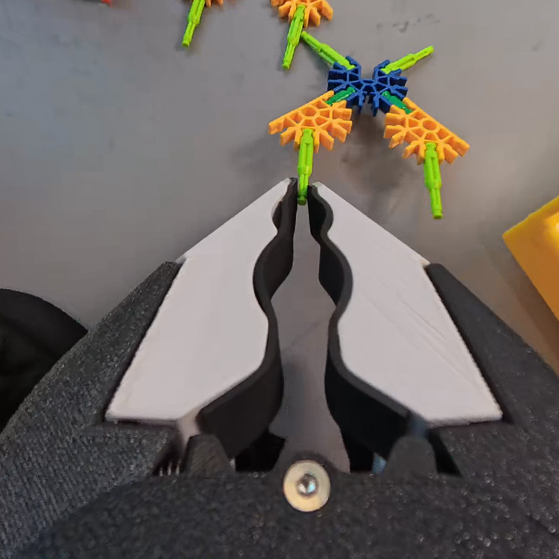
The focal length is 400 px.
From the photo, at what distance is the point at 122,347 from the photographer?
0.261 feet

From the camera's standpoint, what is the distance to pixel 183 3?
19.7 centimetres

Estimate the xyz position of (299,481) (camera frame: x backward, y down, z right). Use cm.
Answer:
(-5.8, 2.6, 0.3)

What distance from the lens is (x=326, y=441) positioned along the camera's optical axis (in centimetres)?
16.5

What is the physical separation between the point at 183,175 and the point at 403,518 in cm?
16.3

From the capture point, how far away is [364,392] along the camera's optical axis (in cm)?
7.0

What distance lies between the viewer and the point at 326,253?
0.336 ft

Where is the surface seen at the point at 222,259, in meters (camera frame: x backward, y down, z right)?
(-0.099, -0.006, -0.013)

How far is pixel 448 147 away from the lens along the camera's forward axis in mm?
160

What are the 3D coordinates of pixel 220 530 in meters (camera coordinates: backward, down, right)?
(-0.053, 0.029, -0.007)

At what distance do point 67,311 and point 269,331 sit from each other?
126 millimetres

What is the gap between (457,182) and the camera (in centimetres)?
18.1

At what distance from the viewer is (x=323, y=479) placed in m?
0.058

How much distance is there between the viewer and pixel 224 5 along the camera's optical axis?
19.7cm

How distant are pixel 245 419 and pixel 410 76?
0.188 meters
